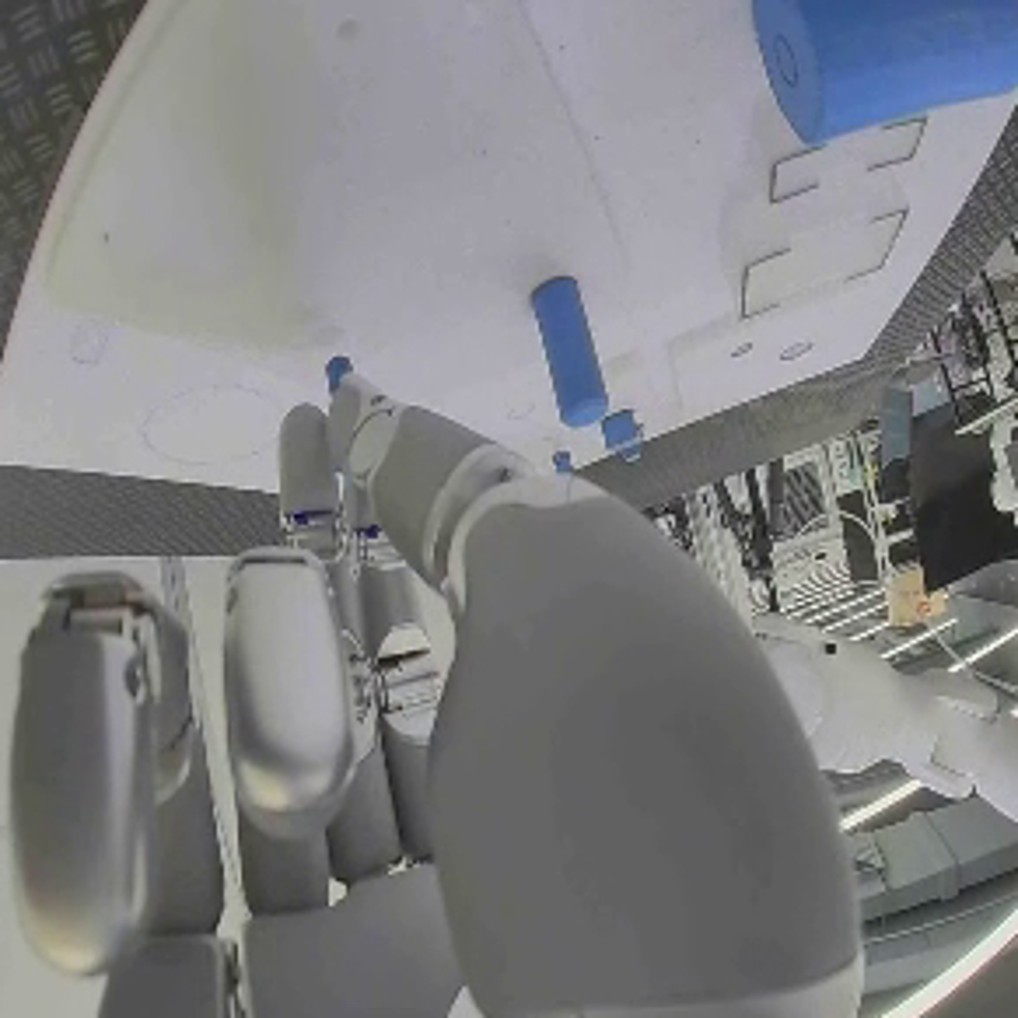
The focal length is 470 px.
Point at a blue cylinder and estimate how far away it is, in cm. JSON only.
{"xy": [578, 386], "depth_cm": 13.6}
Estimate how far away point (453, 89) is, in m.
0.080
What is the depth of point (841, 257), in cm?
13.4
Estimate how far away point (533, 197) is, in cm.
11.4
